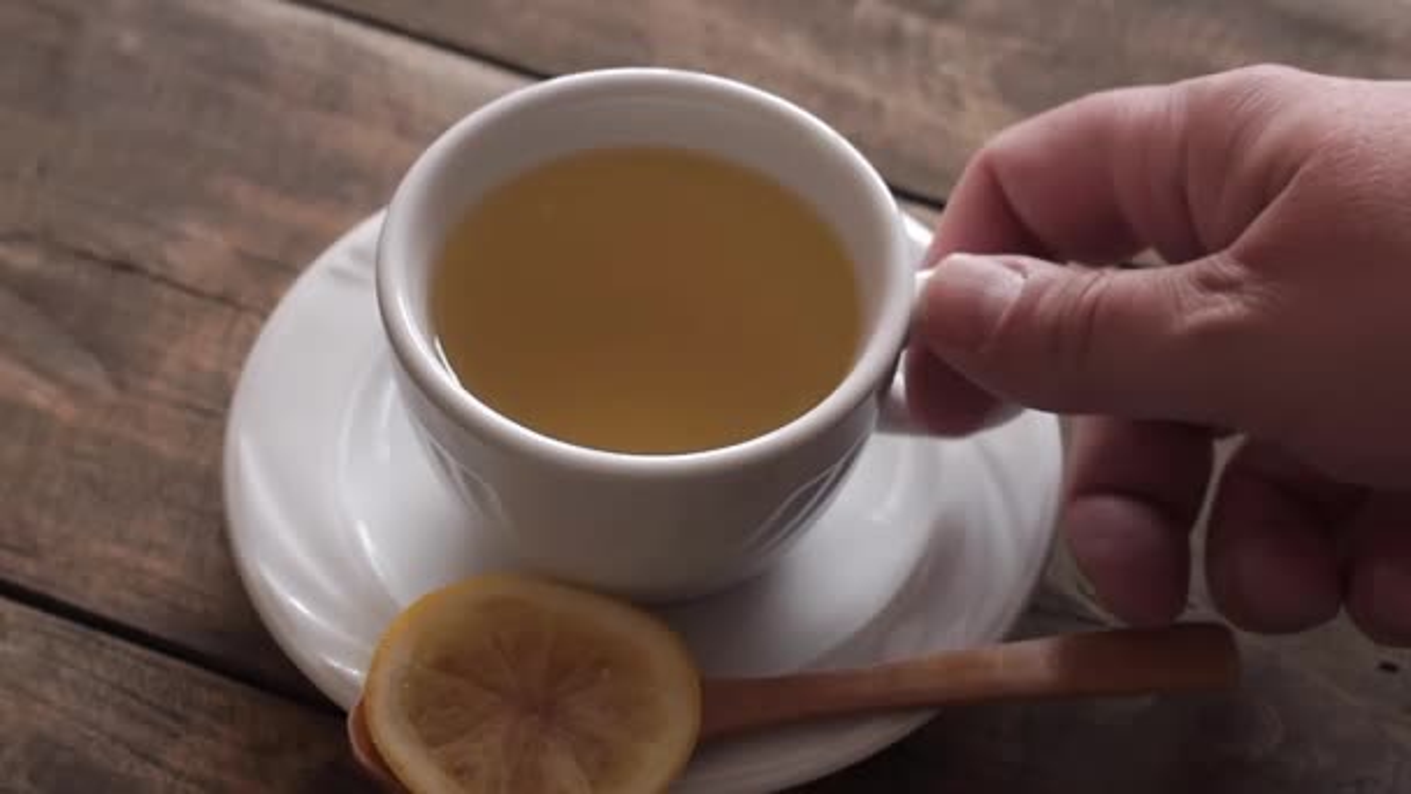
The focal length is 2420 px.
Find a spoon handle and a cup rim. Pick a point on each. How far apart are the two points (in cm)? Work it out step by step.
Spoon handle: pixel (985, 679), depth ~ 41.8 cm
Cup rim: pixel (595, 458), depth ~ 38.2 cm
Gap across the image ~ 7.6 cm
Depth gap = 41.8 - 38.2 = 3.6 cm
Distance = sqrt(gap across the image**2 + depth gap**2) = sqrt(7.6**2 + 3.6**2) = 8.4 cm
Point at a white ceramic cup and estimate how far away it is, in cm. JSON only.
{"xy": [618, 488], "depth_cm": 38.4}
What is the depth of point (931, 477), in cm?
45.5
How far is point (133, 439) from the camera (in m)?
0.461
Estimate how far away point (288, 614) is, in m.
0.417
